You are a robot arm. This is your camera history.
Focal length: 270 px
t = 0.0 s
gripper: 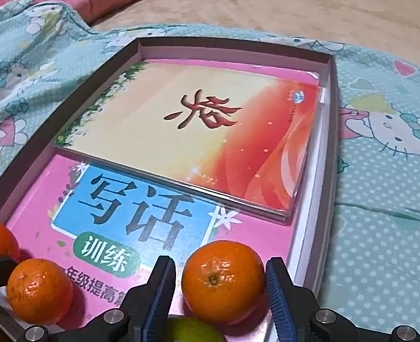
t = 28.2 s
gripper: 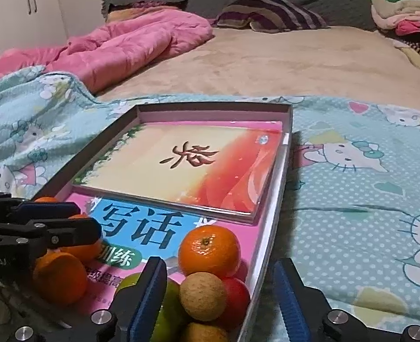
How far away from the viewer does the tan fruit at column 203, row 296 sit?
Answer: 4.6 in, roughly.
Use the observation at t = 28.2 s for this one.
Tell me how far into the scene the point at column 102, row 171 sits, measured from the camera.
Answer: The depth is 11.3 in.
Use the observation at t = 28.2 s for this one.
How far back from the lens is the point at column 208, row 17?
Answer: I'd estimate 70.3 in.
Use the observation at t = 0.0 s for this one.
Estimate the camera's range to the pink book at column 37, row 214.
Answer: Close to 7.2 in.
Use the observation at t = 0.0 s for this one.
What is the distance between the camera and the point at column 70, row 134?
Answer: Looks like 8.7 in.
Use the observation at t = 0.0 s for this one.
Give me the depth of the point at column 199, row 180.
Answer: That's 6.8 in.
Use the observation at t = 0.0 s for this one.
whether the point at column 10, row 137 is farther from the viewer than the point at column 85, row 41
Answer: No.
